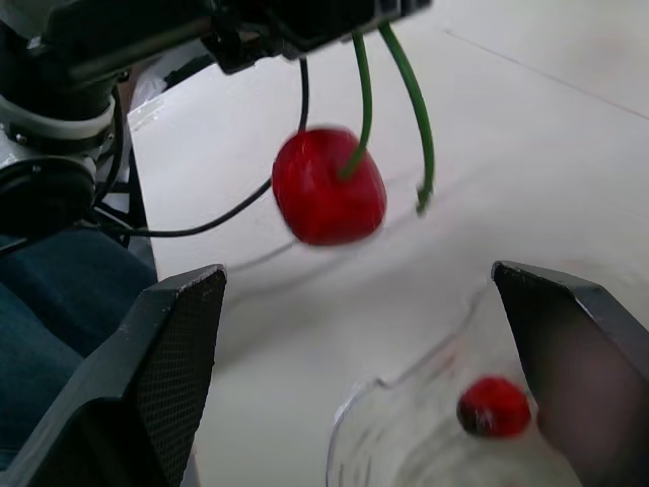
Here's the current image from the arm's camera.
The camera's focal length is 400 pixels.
which is deeper point (329, 288) or point (449, 458) point (329, 288)
How far does the camera sit from point (418, 315) (cm)? 25.5 cm
At what distance from the camera does point (426, 416) appear (cm)? 21.9 cm
